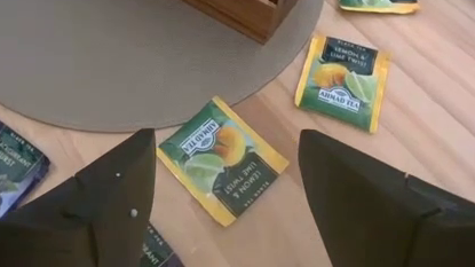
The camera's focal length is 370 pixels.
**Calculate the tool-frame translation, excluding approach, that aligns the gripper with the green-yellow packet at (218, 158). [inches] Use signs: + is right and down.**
[0.2, 3.6]

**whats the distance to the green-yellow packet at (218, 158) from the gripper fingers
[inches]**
6.5

